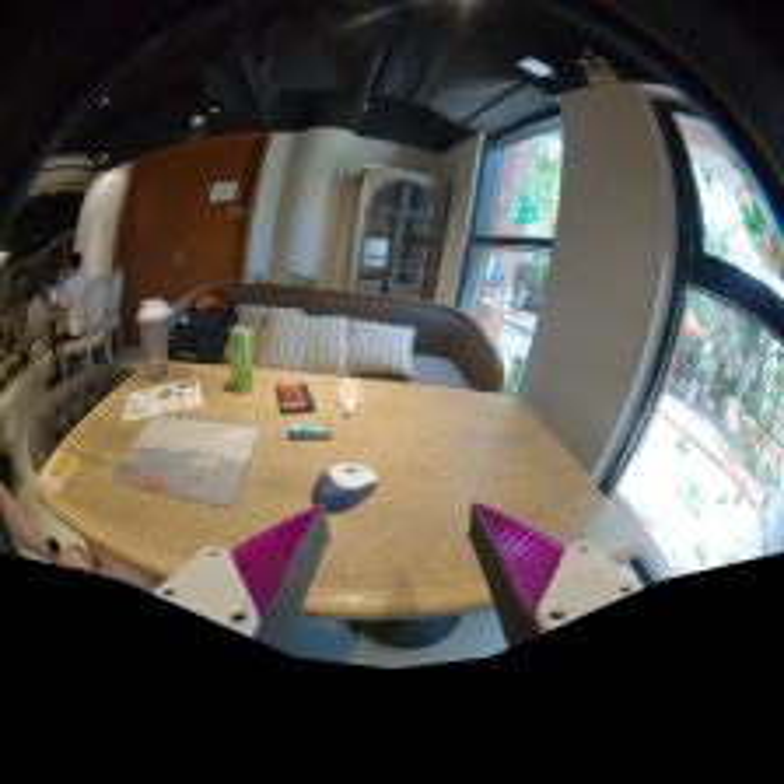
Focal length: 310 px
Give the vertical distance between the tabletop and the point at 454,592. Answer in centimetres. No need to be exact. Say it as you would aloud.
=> zero centimetres
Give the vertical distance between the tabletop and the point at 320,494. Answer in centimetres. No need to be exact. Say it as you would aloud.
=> two centimetres
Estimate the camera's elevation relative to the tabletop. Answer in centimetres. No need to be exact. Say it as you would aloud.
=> thirty-five centimetres
